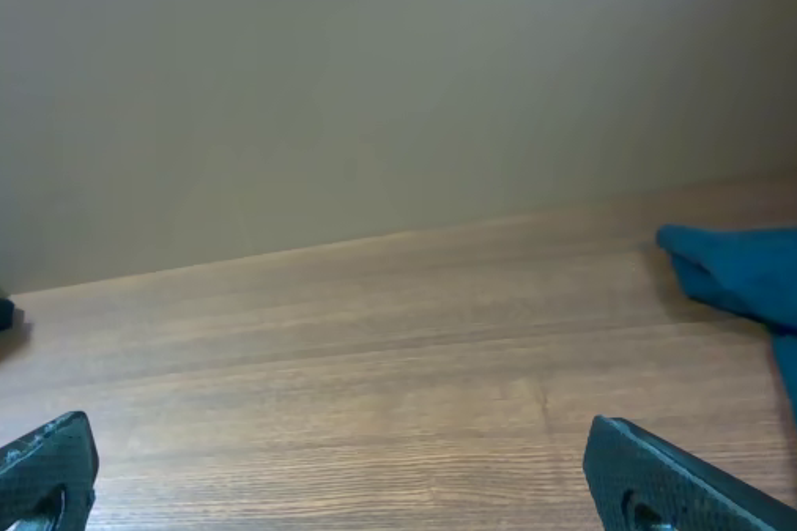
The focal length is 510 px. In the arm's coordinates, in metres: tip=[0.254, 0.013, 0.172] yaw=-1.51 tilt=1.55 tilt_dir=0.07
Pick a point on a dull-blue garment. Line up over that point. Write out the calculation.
Dull-blue garment: pixel (778, 276)
Where the gripper would land: below the image
Offset right in the image ≈ 0.260 m
Offset up in the image ≈ 0.230 m
Image right, in the arm's axes = (cos(yaw), sin(yaw)) = (cos(-1.51), sin(-1.51)) = (0.061, -0.998)
Image up, in the arm's axes = (-sin(yaw), cos(yaw)) = (0.998, 0.061)
Move = offset right * image right + offset up * image up = 0.260 * (0.061, -0.998) + 0.230 * (0.998, 0.061) = (0.245, -0.245) m
Goal = tip + move = (0.254, 0.013) + (0.245, -0.245) = (0.499, -0.232) m
Length of the move = sqrt(0.245^2 + (-0.245)^2) = 0.346 m
Lined up before the move (within 0.02 m)? 0.346 >= 0.02, so no
